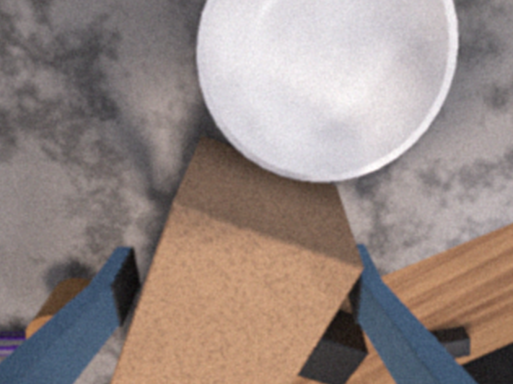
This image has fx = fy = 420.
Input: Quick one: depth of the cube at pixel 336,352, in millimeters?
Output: 217 mm
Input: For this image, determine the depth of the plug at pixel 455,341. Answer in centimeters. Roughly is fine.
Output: 24 cm
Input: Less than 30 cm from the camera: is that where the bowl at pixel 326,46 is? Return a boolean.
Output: true
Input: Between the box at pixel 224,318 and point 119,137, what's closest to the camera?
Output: the box at pixel 224,318
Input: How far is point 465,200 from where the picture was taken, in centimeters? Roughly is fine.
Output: 21 cm
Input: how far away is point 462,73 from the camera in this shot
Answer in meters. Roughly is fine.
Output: 0.18 m
